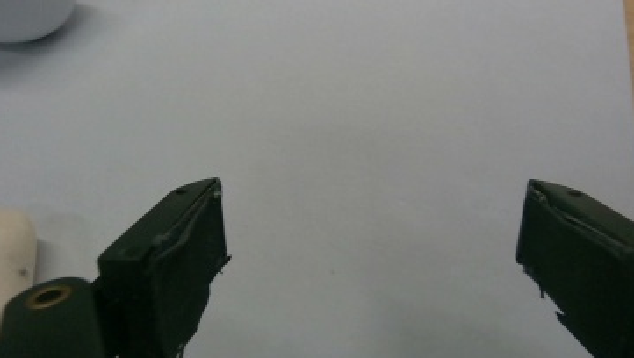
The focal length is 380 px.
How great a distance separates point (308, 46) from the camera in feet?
0.788

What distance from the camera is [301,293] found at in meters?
0.152

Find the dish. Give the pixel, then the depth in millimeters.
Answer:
(21, 4), 233 millimeters

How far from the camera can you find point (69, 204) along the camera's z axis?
0.186 metres

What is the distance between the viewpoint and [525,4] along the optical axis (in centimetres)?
24.6

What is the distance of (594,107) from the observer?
19.1 centimetres

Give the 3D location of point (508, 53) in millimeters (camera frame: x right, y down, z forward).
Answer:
(114, -75, 221)

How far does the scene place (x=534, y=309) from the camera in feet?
0.462

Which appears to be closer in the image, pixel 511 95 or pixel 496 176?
pixel 496 176

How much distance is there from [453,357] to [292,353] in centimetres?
5.9

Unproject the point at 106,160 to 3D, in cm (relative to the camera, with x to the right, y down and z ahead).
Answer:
(-10.7, -0.9, 19.9)

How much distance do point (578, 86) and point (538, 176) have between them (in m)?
0.070

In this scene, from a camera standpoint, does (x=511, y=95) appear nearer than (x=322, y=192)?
No

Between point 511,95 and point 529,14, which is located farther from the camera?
point 529,14

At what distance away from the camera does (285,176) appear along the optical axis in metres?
0.185

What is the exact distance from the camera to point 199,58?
242 mm

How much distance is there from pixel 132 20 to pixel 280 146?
0.545 feet

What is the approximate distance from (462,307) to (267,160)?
11.0 centimetres
